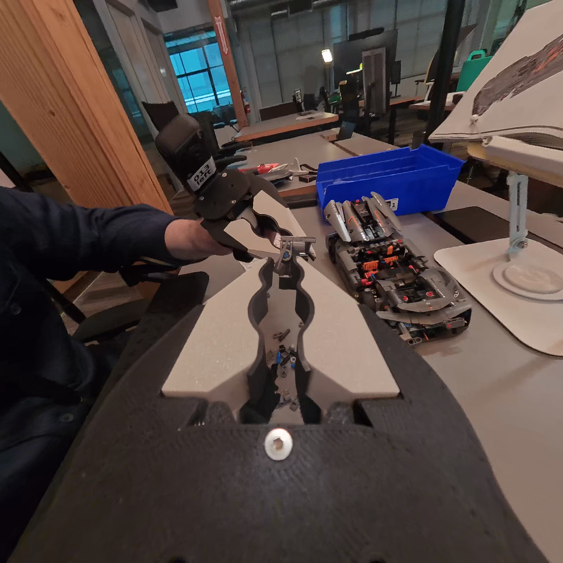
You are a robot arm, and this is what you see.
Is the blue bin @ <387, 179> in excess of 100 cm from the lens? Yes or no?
no
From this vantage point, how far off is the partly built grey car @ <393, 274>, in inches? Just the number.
13.5
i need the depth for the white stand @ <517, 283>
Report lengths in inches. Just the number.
13.0
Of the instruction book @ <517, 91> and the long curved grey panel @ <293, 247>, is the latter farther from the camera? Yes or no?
no
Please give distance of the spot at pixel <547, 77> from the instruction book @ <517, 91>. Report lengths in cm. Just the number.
3.3
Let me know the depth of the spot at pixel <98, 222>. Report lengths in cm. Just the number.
35.7
